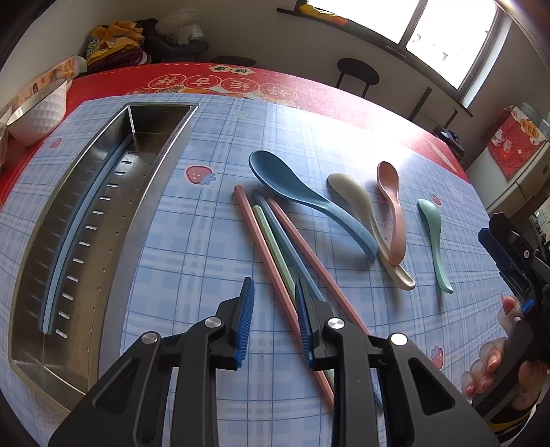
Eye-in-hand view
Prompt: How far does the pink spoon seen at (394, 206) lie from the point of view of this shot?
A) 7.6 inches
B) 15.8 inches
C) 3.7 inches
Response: A

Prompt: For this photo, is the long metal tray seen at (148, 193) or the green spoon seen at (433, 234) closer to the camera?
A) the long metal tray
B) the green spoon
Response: A

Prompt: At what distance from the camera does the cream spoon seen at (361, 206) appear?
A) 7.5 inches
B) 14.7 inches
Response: A

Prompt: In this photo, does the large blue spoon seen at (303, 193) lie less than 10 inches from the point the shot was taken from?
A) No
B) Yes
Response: B

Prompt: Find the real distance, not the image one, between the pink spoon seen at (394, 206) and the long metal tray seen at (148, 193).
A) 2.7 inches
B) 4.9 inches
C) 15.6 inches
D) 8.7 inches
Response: D

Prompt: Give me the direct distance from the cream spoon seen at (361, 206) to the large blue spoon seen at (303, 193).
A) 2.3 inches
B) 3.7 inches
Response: A

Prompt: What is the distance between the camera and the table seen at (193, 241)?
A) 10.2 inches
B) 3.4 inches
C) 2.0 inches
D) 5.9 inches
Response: D

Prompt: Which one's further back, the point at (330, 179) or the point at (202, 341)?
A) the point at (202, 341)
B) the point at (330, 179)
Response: B

